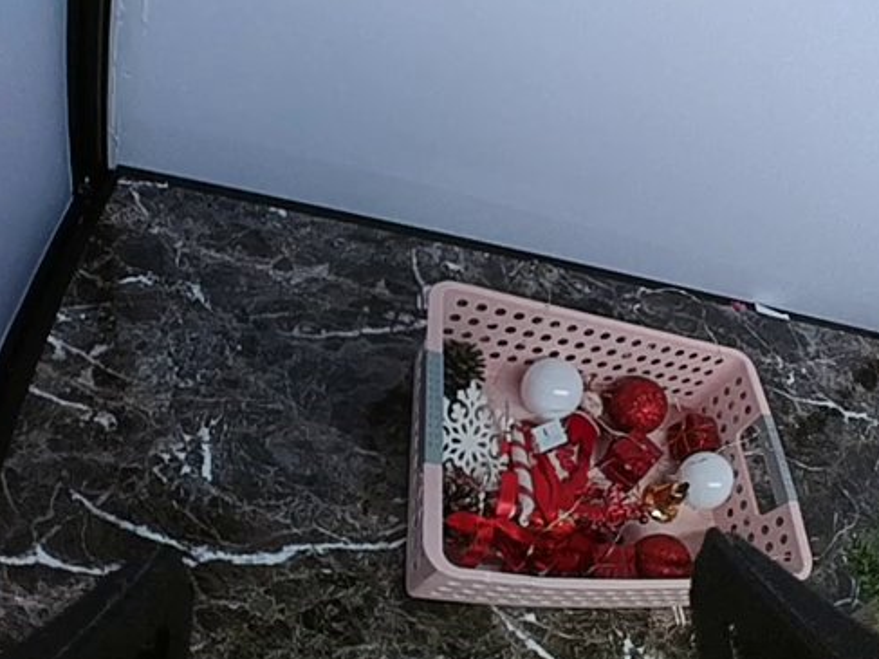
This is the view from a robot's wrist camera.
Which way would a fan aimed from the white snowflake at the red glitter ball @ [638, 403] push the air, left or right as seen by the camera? right
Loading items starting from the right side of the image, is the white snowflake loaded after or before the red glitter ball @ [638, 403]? after
